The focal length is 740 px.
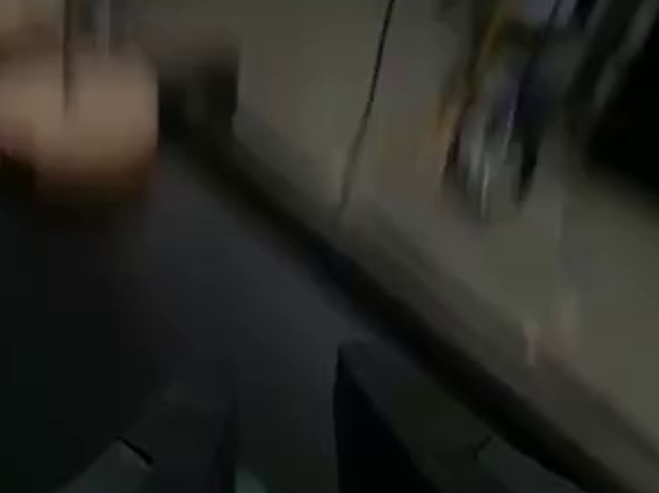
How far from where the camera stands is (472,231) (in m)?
2.069

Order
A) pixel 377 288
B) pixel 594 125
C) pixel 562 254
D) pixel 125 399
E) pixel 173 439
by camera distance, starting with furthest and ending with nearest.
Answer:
pixel 594 125 → pixel 562 254 → pixel 377 288 → pixel 125 399 → pixel 173 439

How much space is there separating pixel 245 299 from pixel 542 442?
19.2 centimetres

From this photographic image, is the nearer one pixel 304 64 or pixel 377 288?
pixel 377 288

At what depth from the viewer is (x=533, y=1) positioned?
2.982 meters

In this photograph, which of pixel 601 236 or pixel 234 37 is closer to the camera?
pixel 601 236

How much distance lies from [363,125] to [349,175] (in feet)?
0.950

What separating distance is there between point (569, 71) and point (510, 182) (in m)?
0.714

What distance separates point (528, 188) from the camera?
7.553 feet

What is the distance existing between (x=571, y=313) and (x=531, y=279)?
0.419ft

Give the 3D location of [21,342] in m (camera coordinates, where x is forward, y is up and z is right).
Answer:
(0.402, -0.056, -0.177)

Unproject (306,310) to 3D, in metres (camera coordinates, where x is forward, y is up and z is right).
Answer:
(0.486, -0.042, -0.016)

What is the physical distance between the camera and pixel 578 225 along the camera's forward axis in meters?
2.219

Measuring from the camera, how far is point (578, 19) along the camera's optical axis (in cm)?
291.0

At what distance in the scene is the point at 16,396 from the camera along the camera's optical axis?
14.77 inches

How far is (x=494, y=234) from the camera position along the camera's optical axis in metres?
2.093

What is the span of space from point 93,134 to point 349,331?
9.11 inches

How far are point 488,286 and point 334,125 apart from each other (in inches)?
28.88

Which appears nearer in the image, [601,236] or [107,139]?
[107,139]

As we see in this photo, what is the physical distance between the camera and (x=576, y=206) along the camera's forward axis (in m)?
2.291

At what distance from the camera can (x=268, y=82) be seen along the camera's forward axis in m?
2.443

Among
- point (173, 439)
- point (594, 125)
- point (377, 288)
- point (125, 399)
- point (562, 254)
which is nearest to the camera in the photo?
point (173, 439)

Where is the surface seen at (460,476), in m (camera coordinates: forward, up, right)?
(0.069, -0.021, 0.011)
